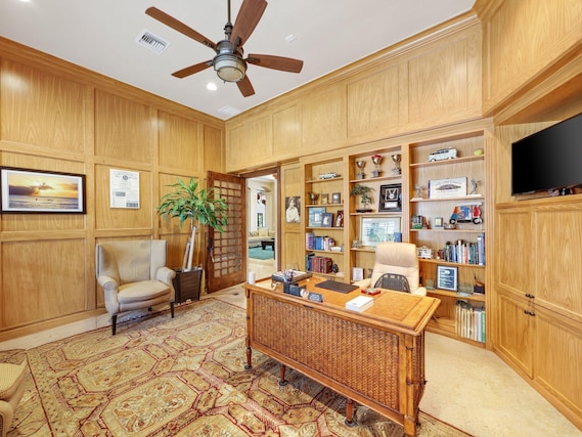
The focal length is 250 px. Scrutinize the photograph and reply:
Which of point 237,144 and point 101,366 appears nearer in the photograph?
point 101,366

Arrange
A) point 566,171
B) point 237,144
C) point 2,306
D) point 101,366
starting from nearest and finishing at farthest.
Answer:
point 566,171 → point 101,366 → point 2,306 → point 237,144

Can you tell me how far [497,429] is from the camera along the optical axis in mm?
1665

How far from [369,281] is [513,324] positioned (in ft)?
4.23

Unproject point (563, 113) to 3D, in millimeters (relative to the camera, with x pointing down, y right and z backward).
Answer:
(-918, 2366, -2229)

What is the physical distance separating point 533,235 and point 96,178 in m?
5.07

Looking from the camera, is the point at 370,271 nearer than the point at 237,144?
Yes

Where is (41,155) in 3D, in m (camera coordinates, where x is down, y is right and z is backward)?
(-0.80, -3.15, -3.07)

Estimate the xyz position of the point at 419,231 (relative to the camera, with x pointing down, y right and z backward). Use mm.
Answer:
(168, 1631, -3204)

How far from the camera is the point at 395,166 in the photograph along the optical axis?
3.39 m

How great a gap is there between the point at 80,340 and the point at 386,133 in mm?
4405

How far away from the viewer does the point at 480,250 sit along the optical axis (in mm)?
2723

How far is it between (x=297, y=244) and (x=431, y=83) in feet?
9.54

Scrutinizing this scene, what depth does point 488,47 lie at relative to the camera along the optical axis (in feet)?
8.35

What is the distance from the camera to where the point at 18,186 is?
291 centimetres

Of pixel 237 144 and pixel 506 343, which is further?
pixel 237 144

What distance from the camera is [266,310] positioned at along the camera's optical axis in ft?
7.17

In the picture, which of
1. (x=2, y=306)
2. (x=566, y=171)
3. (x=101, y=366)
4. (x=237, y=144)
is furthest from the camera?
(x=237, y=144)

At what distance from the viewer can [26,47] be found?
113 inches

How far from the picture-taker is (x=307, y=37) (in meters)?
2.80

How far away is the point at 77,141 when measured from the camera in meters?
3.35

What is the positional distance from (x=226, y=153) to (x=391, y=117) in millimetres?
3311

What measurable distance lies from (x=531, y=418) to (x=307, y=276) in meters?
1.83
